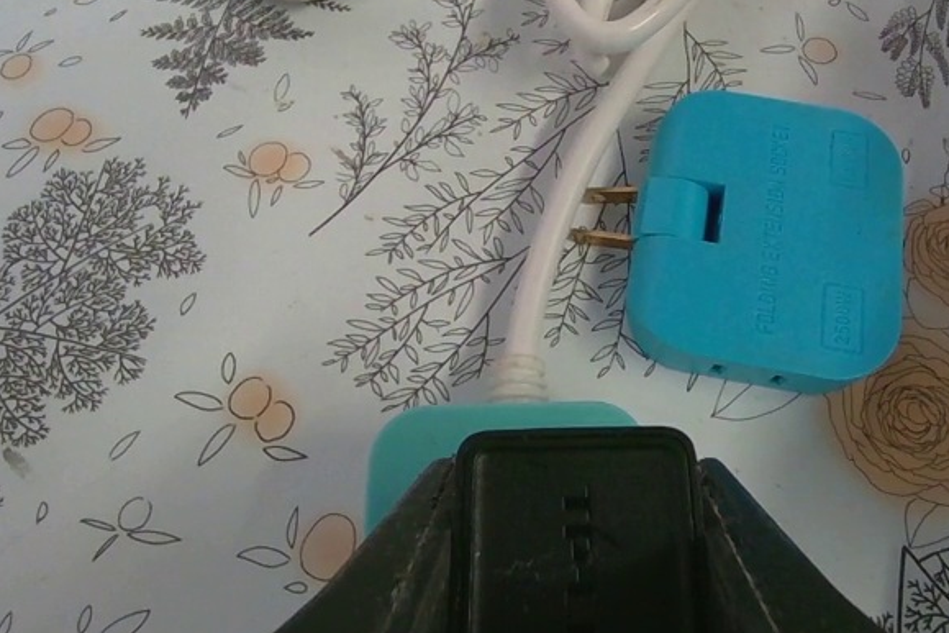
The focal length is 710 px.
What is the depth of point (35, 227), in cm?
17.2
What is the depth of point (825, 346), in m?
0.144
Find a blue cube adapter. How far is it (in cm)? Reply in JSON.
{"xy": [766, 276], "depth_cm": 15.0}
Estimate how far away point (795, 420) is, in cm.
15.4
